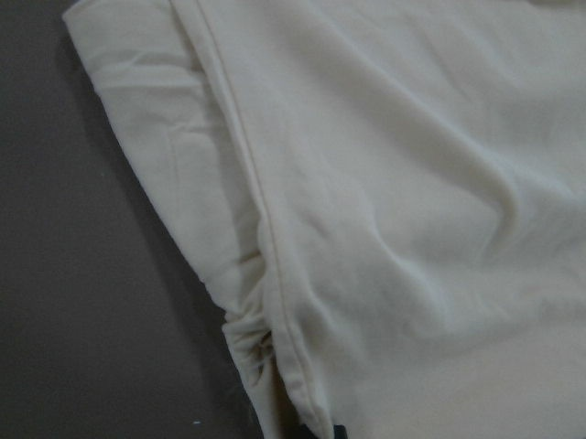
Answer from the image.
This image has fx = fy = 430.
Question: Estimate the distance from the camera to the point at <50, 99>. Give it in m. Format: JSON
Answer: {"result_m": 0.156}

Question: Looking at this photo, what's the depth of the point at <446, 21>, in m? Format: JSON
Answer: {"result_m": 0.193}

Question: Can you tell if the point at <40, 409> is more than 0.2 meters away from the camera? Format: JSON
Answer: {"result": false}

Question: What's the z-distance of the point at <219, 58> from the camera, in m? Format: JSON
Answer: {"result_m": 0.149}

